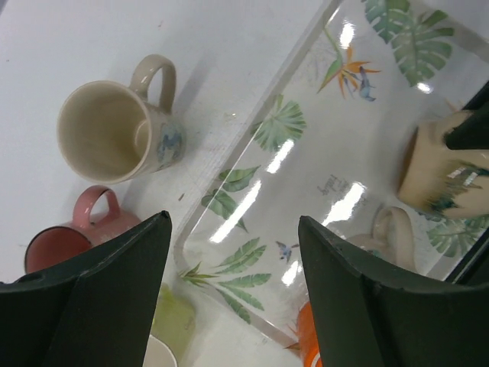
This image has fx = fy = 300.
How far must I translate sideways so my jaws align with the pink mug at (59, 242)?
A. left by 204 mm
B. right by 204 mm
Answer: A
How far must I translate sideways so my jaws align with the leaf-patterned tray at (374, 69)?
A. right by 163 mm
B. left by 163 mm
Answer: A
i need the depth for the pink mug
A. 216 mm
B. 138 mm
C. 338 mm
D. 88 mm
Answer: C
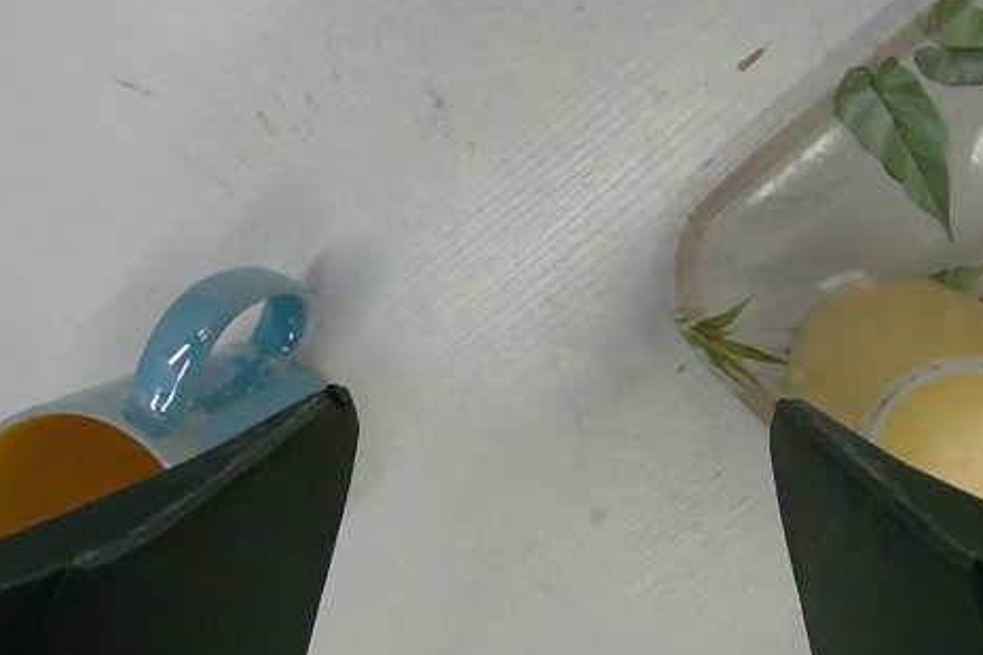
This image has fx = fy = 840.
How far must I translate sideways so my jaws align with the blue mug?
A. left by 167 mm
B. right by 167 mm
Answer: A
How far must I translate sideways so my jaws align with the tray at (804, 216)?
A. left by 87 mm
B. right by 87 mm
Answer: B
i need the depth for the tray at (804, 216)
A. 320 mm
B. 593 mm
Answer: A
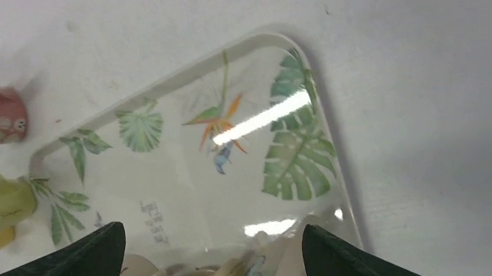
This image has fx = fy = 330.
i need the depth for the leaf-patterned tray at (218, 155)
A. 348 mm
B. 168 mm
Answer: A
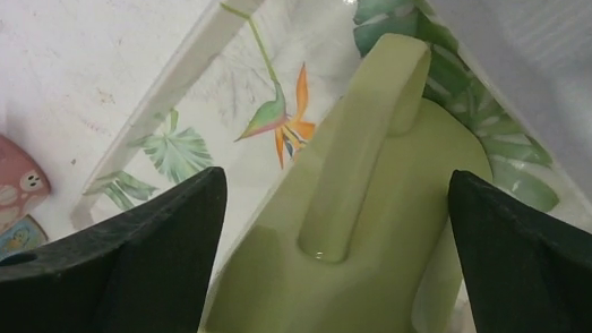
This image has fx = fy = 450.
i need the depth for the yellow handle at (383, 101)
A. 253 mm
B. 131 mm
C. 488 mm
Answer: B
